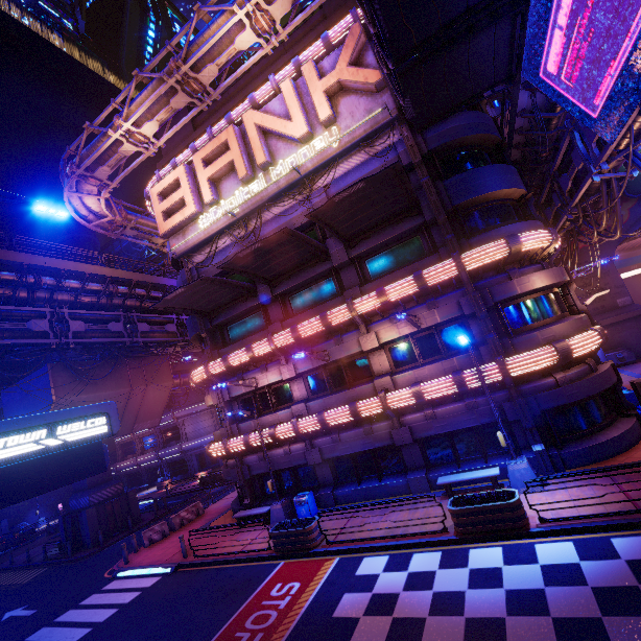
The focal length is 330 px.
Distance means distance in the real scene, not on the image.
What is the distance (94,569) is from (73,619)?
274 inches

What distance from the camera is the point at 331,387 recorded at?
18.0 m

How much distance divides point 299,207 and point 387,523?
1596 centimetres

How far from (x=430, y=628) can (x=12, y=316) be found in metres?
26.4

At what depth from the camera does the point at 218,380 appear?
20.6 m

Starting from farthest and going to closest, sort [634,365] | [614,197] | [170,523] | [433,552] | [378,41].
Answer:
[634,365], [170,523], [614,197], [433,552], [378,41]

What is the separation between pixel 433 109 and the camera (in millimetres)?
14475

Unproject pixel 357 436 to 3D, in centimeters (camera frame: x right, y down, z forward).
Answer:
(187, 585, 1671)

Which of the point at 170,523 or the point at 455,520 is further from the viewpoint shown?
the point at 170,523

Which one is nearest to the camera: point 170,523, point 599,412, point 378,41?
point 378,41

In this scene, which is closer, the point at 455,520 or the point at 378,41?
the point at 378,41

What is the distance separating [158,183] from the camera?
21583 mm

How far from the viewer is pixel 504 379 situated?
43.6 ft

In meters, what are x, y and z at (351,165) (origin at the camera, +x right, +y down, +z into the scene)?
(1.58, -7.92, 17.14)

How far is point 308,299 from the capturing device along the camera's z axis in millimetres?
19107

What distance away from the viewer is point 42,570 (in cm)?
2386

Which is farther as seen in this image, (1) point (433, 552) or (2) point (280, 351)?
(2) point (280, 351)

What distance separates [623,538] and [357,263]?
13591 millimetres

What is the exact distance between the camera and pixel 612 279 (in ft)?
96.5

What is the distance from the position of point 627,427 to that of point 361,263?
43.2ft

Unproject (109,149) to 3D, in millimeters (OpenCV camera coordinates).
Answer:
(-13694, -11054, 21823)

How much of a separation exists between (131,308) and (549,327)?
29.1 meters

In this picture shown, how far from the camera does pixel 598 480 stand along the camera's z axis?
1139cm
